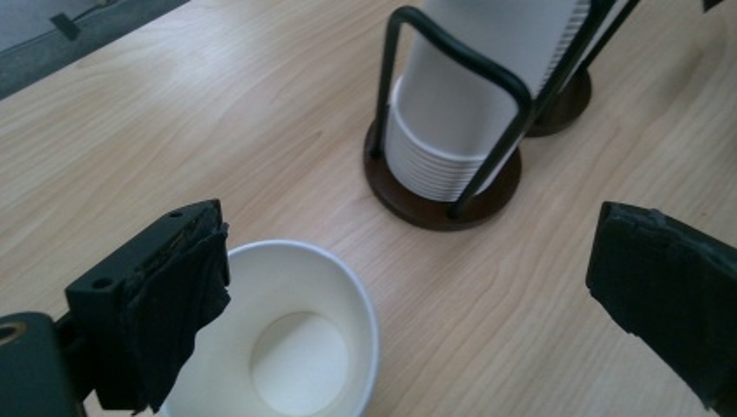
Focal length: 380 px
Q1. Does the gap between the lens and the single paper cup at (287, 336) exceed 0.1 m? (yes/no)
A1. Yes.

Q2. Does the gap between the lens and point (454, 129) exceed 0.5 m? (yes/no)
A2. No.

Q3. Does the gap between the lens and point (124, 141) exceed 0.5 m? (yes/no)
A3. No.

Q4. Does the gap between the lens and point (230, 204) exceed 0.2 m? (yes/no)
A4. Yes.

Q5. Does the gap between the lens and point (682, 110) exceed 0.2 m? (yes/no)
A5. Yes.

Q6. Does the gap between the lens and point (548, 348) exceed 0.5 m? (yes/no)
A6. No.

